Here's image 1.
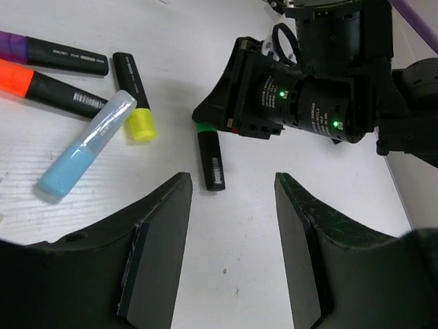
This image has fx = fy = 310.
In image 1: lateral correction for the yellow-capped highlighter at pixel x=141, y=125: left
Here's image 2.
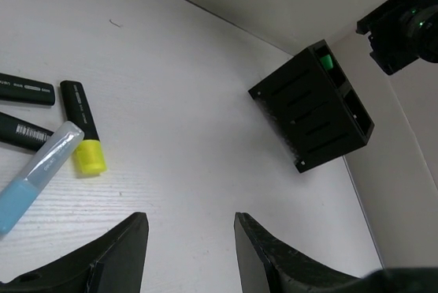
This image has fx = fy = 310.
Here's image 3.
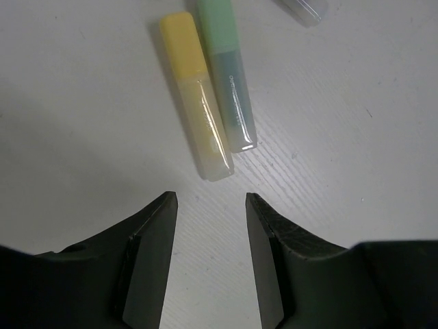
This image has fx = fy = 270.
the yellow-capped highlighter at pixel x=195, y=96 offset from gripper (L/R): left 11mm
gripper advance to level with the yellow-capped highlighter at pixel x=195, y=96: 72mm
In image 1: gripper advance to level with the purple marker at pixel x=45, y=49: 164mm
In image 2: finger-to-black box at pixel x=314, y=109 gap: 447mm
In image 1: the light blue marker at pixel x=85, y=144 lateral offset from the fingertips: left 132mm
